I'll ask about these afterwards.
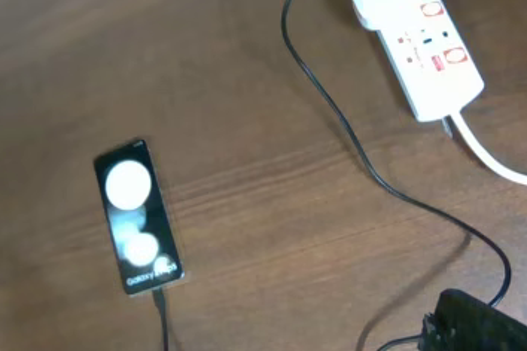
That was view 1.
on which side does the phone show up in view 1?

left

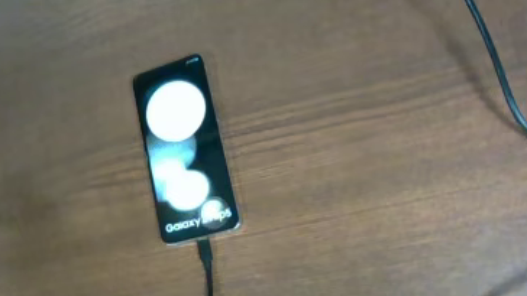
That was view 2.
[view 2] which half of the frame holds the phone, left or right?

left

